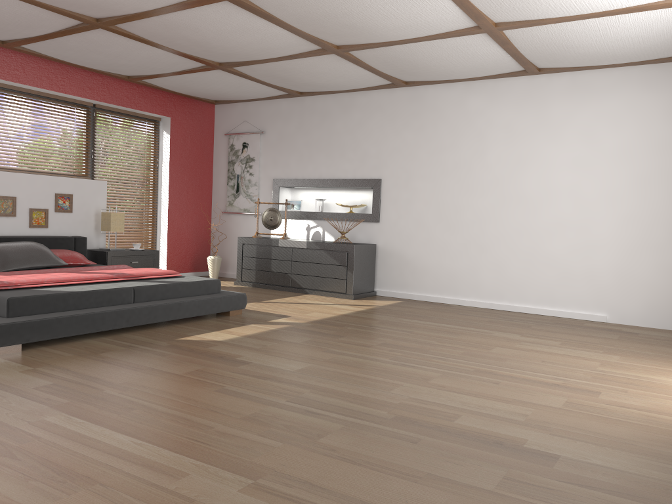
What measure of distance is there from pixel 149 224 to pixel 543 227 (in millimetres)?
4846

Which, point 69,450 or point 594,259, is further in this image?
point 594,259

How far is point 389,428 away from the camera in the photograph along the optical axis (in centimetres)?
244

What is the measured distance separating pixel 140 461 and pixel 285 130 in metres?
6.00

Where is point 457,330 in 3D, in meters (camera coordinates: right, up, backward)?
(1.00, -0.65, -4.80)

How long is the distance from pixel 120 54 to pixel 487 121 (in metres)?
3.71

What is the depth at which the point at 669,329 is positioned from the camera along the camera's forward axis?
529cm

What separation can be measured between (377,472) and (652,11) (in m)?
3.69

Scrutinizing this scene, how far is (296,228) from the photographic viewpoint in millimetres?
7485

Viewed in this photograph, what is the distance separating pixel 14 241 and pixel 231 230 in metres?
2.96

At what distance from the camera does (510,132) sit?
6.01 meters

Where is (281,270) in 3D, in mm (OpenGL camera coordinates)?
(-644, -223, -6928)

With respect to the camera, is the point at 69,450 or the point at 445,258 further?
the point at 445,258

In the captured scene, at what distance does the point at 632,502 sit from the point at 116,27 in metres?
4.85

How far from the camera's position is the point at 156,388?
2863 mm

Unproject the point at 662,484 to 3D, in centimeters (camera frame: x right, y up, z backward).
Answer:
(113, -80, -201)

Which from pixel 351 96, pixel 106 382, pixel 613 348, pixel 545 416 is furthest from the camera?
pixel 351 96

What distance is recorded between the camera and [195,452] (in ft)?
6.92

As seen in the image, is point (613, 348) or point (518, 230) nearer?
point (613, 348)

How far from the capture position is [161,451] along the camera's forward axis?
2.11 m

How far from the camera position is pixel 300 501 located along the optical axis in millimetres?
1775

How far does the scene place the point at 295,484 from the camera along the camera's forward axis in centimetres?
189

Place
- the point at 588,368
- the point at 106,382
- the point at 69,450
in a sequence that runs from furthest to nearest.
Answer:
the point at 588,368 > the point at 106,382 > the point at 69,450
